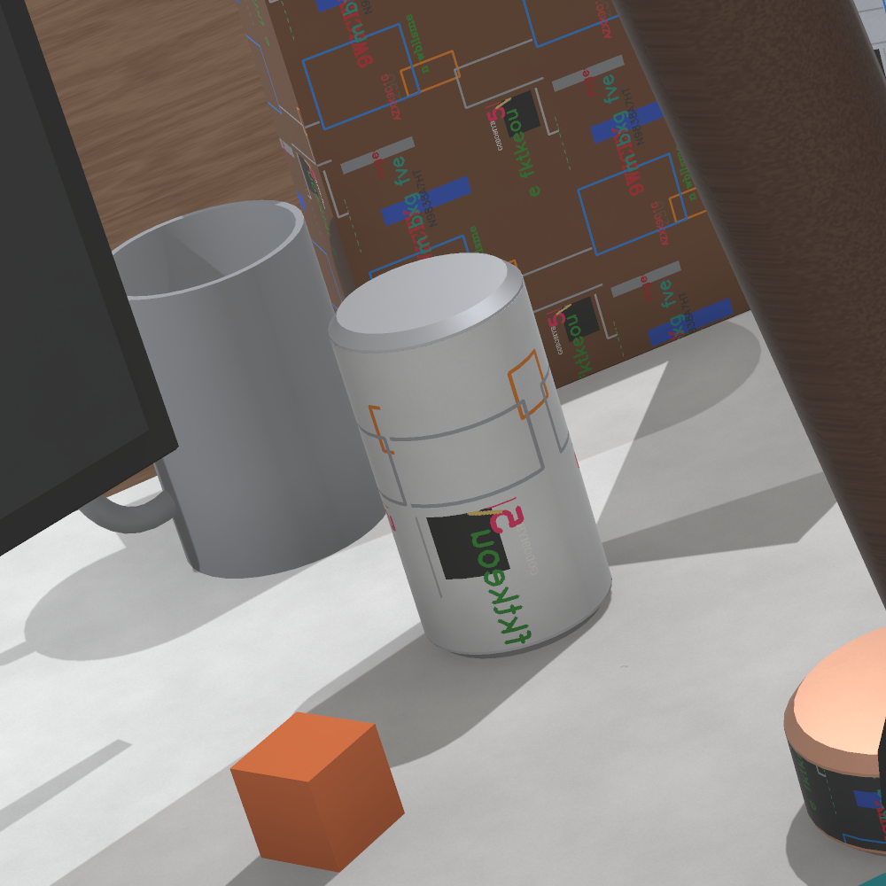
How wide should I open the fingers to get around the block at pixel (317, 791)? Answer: 4.7 cm.
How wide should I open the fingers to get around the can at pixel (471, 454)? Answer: 6.5 cm.
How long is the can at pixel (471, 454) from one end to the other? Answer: 13.4 cm.
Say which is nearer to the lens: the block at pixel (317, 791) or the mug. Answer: The block.
